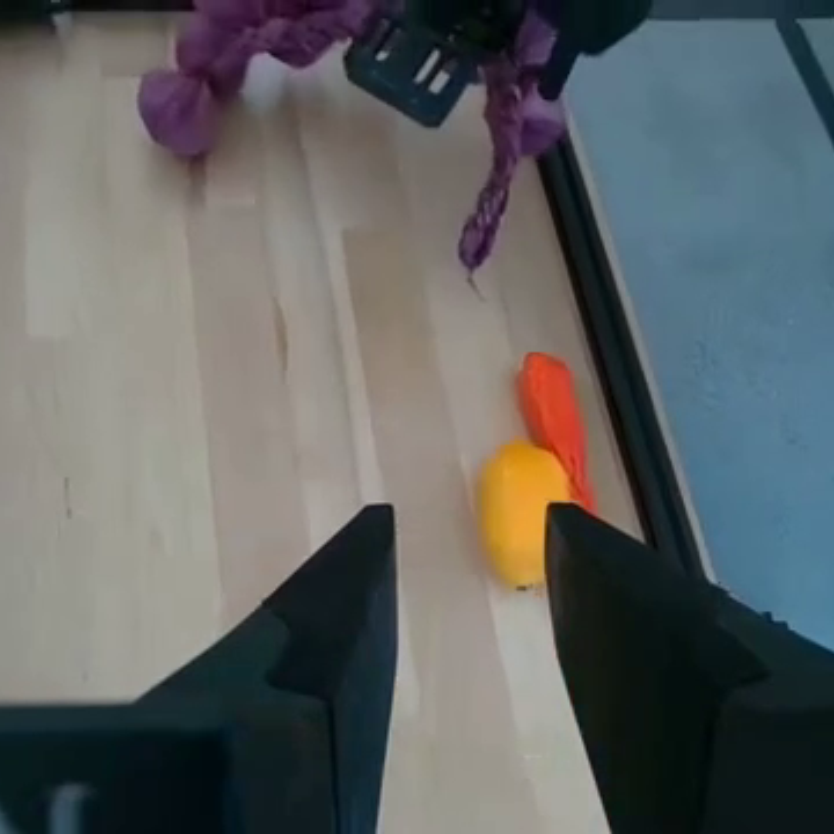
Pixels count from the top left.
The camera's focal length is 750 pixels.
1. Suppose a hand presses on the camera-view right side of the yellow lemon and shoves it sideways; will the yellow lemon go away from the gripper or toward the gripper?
toward the gripper
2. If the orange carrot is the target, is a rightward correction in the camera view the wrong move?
no
